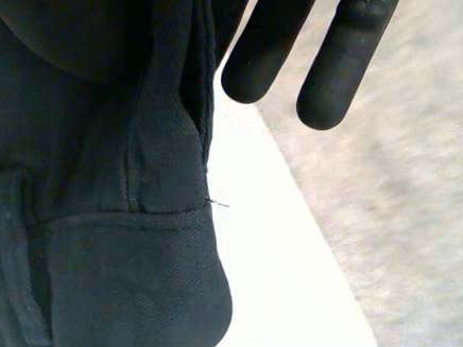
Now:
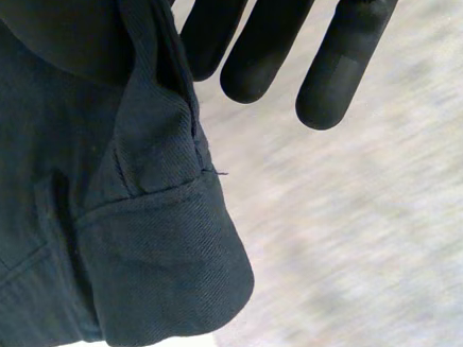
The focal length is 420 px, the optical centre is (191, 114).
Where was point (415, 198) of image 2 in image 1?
out of view
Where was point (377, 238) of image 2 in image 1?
[458, 135]
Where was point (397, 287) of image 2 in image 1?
out of view
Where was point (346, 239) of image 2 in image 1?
[430, 135]
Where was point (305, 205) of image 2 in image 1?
[396, 107]
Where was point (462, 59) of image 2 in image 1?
out of view
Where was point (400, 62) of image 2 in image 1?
out of view
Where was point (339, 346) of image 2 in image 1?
[417, 215]
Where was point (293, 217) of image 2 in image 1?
[386, 116]
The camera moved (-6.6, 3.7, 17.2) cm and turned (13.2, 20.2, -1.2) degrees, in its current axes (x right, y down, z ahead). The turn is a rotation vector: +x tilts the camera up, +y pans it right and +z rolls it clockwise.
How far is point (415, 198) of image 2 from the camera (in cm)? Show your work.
In image 1: out of view, so can't triangulate
Depth by eye ≈ 48.9 cm
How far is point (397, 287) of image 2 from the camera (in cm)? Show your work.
In image 1: out of view, so can't triangulate
Depth by eye ≈ 48.7 cm
